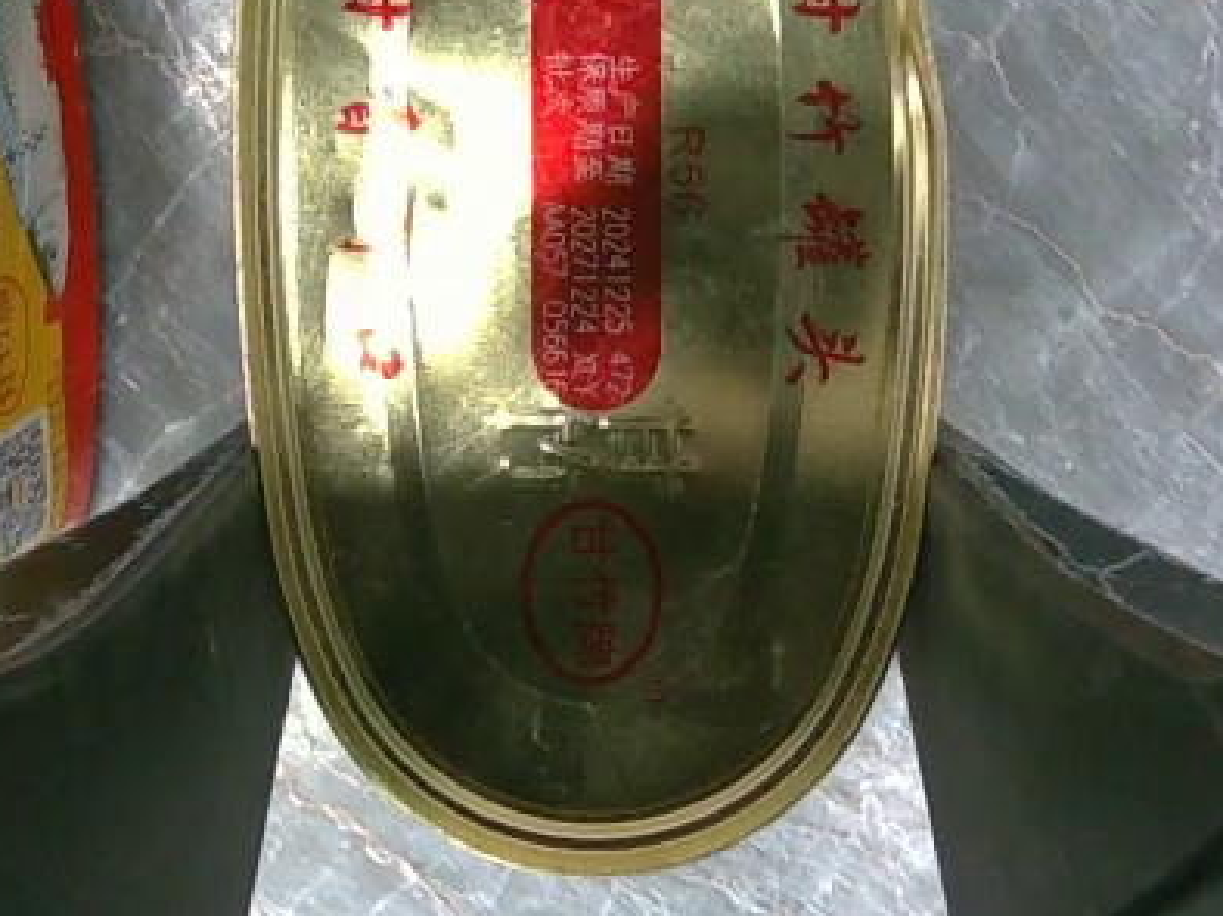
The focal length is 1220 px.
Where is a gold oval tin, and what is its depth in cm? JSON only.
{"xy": [588, 212], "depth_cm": 12.4}
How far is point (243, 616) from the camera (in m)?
0.117
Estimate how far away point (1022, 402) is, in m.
0.183
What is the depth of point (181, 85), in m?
0.172
